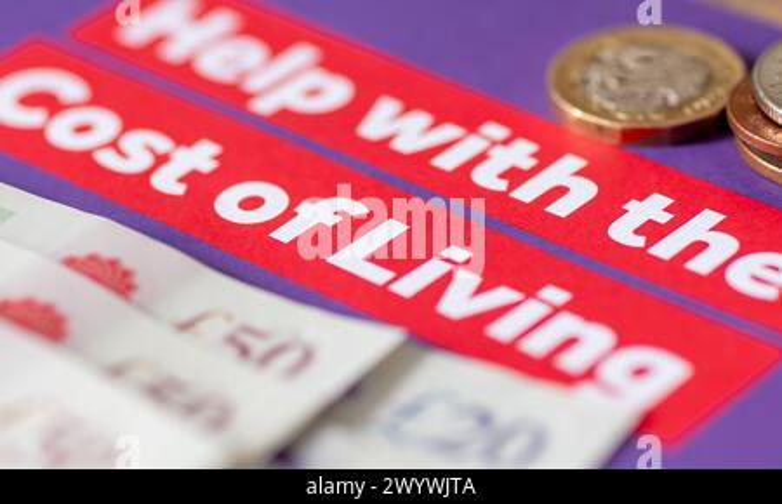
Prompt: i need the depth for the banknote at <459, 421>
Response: ~23.0 cm

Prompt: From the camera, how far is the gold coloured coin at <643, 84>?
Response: ~27.9 cm

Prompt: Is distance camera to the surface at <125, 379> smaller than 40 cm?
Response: Yes

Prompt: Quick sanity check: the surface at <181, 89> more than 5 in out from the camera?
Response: Yes

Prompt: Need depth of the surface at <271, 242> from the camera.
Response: ~25.6 cm

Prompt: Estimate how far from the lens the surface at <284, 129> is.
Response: ~27.8 cm

